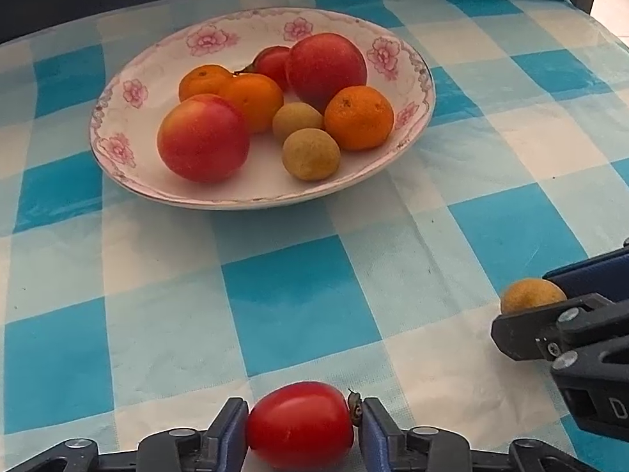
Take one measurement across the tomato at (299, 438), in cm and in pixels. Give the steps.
True size: about 2.8 cm
Opposite edges: (296, 383), (302, 470)
Size in pixels = sqrt((302 - 296)^2 + (470 - 383)^2) = 87 px
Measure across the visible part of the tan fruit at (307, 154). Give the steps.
True size: about 2.7 cm
Opposite edges: (282, 154), (339, 154)
Size in pixels = 339 - 282 = 57 px
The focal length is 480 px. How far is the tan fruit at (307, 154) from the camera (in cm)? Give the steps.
Distance = focal length * true size / size in pixels = 480 * 2.7 / 57 = 22.7 cm
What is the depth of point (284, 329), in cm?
19.8
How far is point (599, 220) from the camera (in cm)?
21.4
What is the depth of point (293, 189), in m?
0.224
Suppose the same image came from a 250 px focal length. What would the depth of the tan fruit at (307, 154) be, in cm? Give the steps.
Distance = focal length * true size / size in pixels = 250 * 2.7 / 57 = 11.8 cm
